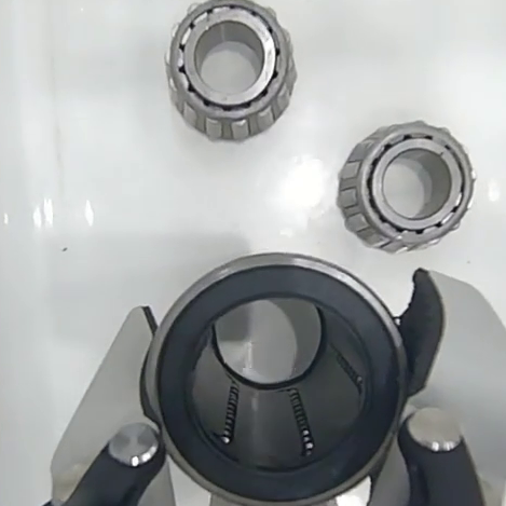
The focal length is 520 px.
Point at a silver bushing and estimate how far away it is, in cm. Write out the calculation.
Location: (231, 73)
Endpoints: (169, 79), (292, 59)
Apparent span = √((292 - 169)² + (79 - 59)²) = 125 px
Real span ≈ 3.5 cm
Distance from the camera = focal length · real span / apparent span = 520 · 3.5 / 125 = 14.6 cm
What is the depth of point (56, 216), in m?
0.163
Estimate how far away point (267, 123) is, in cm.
15.3
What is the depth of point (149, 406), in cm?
10.2
